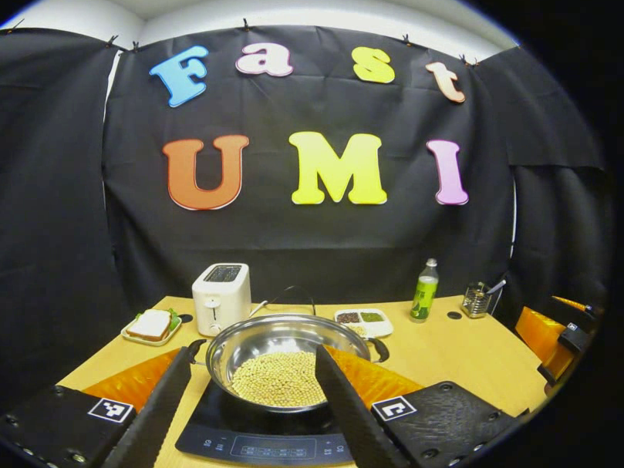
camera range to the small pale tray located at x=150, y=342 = 43 centimeters
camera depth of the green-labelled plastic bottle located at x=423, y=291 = 60 centimeters
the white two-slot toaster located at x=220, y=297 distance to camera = 50 centimeters
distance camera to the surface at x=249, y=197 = 80 centimeters
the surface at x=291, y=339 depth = 43 centimeters
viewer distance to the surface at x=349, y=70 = 77 centimeters
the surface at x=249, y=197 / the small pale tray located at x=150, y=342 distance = 59 centimeters
